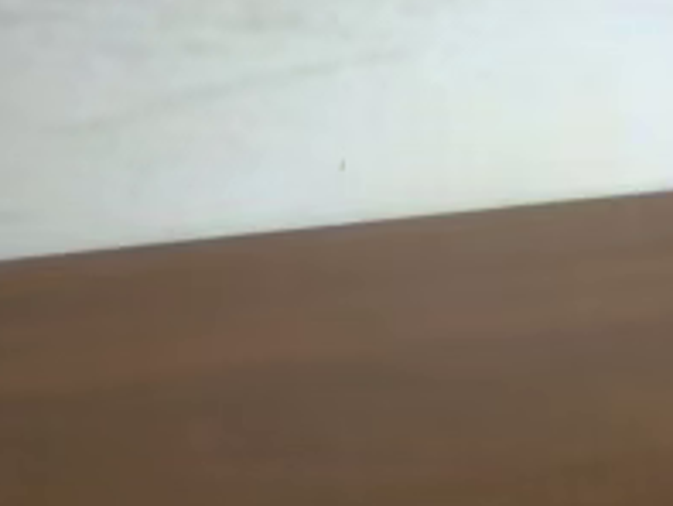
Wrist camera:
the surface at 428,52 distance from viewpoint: 0.617 m
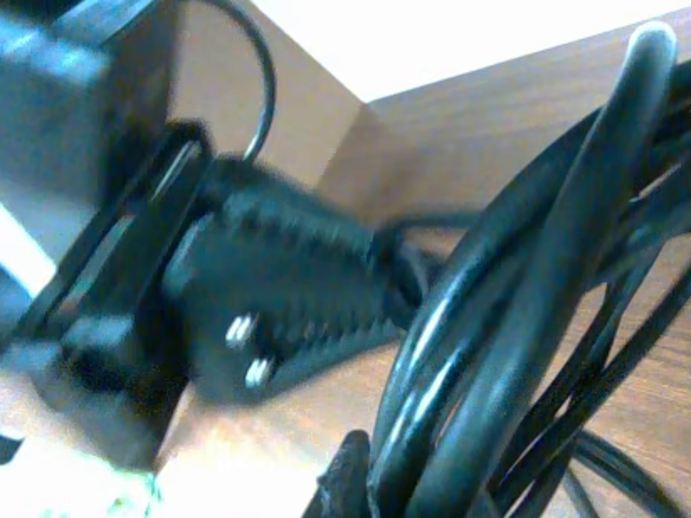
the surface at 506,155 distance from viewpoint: 0.684 m
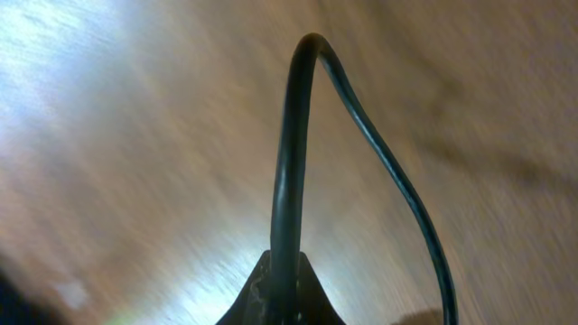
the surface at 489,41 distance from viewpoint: 0.150 m
